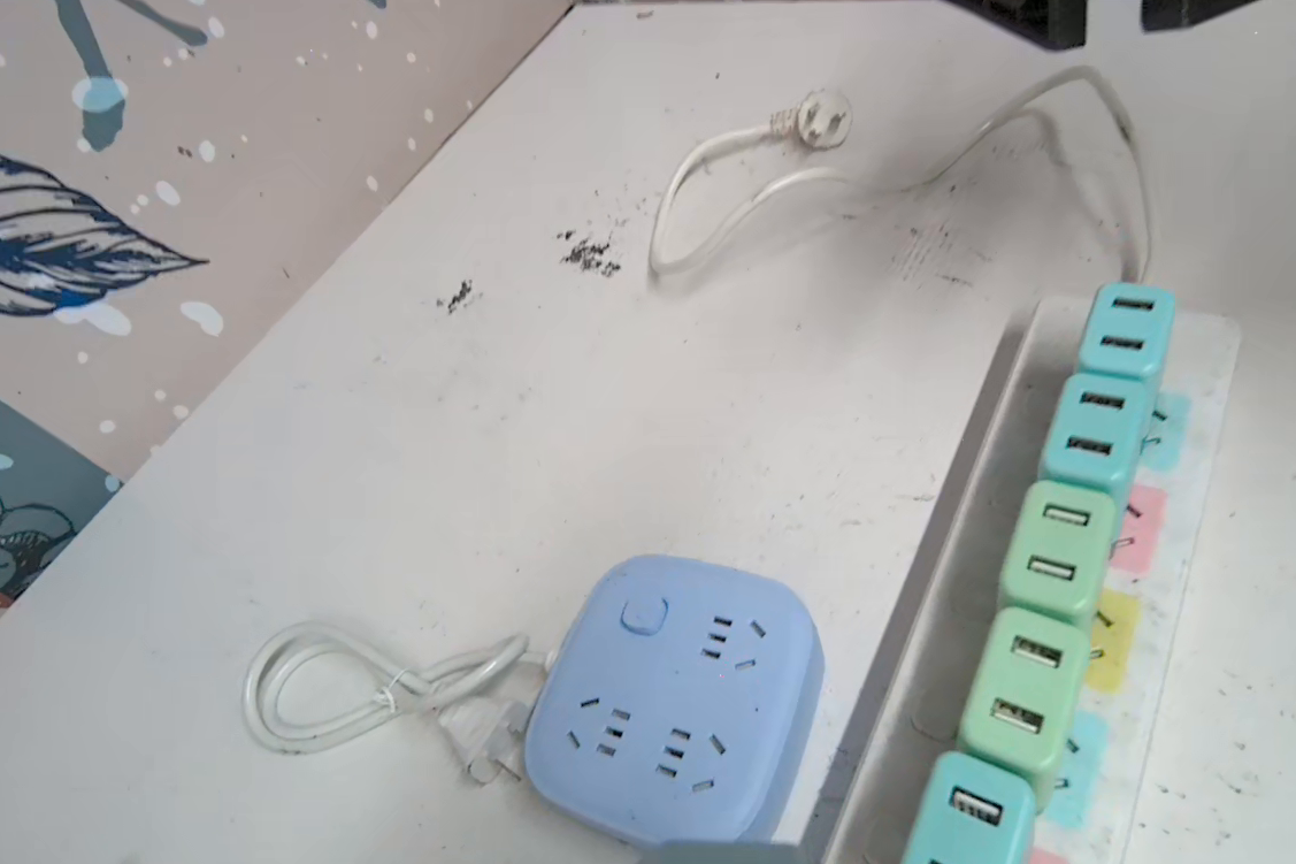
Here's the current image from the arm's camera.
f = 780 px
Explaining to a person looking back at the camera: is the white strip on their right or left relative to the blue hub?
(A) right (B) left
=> (B) left
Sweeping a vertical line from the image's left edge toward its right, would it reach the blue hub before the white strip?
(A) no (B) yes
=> (B) yes
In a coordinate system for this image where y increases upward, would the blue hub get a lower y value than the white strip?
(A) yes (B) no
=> (A) yes
